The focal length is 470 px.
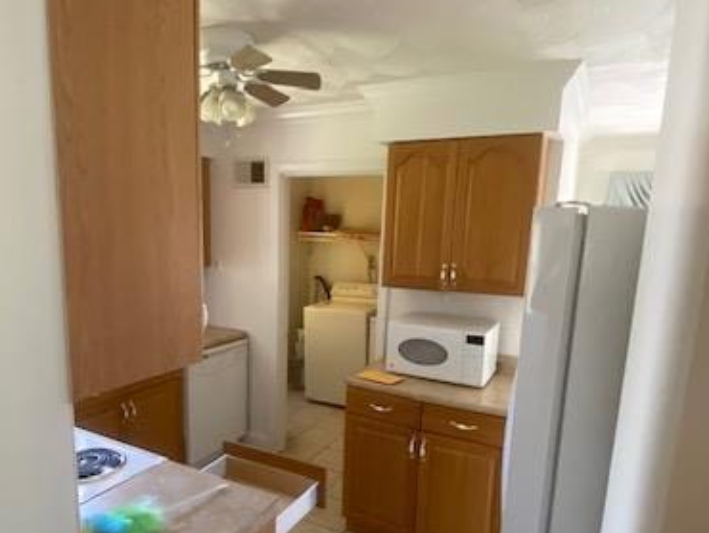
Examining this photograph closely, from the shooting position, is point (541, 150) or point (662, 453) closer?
point (662, 453)

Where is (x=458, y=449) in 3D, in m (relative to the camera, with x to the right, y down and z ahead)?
(0.49, 0.88, 2.19)

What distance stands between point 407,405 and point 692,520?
197 centimetres

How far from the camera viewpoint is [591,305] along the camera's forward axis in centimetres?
110

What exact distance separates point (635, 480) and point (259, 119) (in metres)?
3.24

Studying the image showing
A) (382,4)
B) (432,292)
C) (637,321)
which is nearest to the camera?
(637,321)

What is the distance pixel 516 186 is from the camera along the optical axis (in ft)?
7.90

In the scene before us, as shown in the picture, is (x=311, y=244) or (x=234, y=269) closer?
(x=234, y=269)

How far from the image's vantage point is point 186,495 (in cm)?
126

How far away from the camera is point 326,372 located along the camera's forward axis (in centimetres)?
440

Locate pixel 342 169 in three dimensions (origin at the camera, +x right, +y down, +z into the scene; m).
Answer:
(-0.09, -0.61, 3.21)

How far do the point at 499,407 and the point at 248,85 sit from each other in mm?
1786

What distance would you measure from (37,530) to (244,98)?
1.78 metres

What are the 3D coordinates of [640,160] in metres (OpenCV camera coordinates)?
(2.05, -0.73, 3.64)

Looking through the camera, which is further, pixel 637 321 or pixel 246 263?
pixel 246 263

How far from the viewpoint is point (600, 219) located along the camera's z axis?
1.09 metres

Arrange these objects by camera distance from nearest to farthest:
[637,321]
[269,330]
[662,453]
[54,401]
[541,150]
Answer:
[662,453] → [54,401] → [637,321] → [541,150] → [269,330]

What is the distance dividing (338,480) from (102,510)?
221cm

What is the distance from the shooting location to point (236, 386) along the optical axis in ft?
11.1

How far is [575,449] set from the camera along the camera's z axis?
3.59 ft

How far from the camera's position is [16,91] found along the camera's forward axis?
2.17 ft

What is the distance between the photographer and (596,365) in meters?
1.09

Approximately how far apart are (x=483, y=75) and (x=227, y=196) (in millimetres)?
1954
